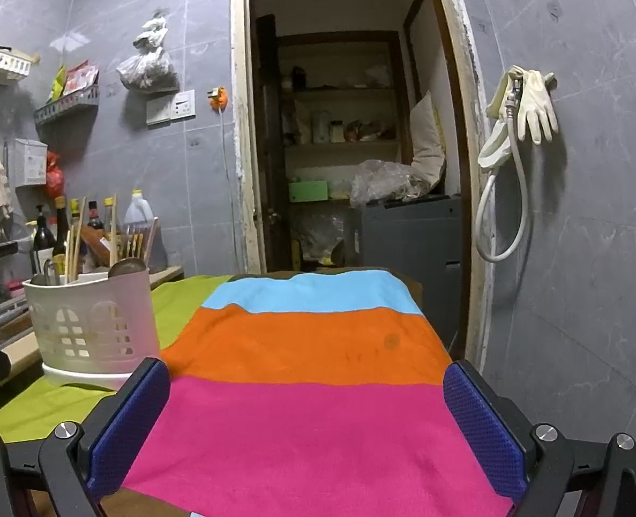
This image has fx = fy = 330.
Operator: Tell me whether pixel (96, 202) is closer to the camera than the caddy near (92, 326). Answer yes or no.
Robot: No.
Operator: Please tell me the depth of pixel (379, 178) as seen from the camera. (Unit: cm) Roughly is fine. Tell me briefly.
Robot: The depth is 142 centimetres.
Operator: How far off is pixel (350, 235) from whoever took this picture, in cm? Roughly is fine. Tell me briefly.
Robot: Its depth is about 155 centimetres.
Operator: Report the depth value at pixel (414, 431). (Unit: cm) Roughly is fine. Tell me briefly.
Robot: It's 22 centimetres away.
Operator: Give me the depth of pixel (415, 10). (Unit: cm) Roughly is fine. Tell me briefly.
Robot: Its depth is about 149 centimetres.
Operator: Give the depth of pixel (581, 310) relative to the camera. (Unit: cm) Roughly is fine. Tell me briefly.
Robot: The depth is 59 centimetres.
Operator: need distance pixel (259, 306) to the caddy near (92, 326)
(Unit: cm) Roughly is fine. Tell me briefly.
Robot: That's roughly 29 centimetres.
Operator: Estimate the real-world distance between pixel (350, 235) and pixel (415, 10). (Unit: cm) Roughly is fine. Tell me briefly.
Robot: About 144 centimetres.
